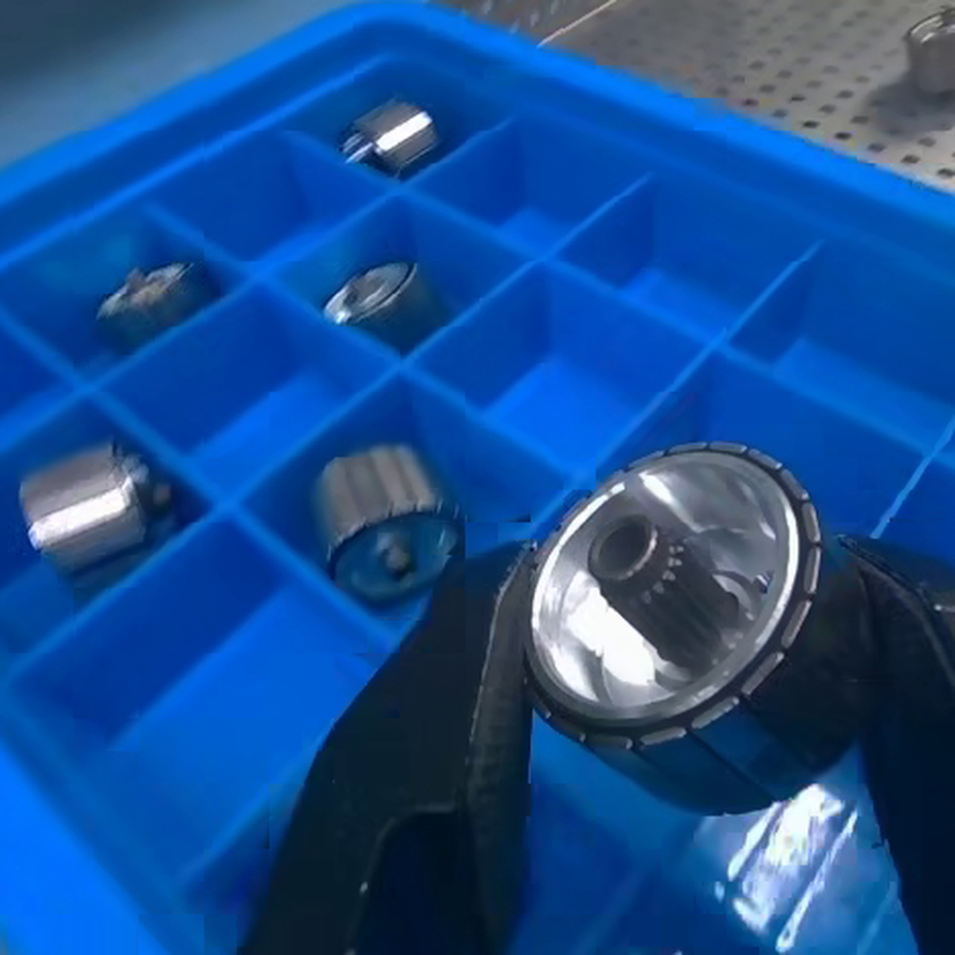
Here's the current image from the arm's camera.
As seen in the frame, should the metal roller near (x=394, y=137) be carried up or down to reach the ridged silver roller near (x=388, y=521)?
=> down
Tell me whether the metal roller near (x=394, y=137) has to head closer to the camera or farther from the camera to reach the ridged silver roller near (x=388, y=521).
=> closer
With fingers that open to 0.07 m, is the ridged silver roller near (x=388, y=521) too wide for the gripper to close around it?
=> no
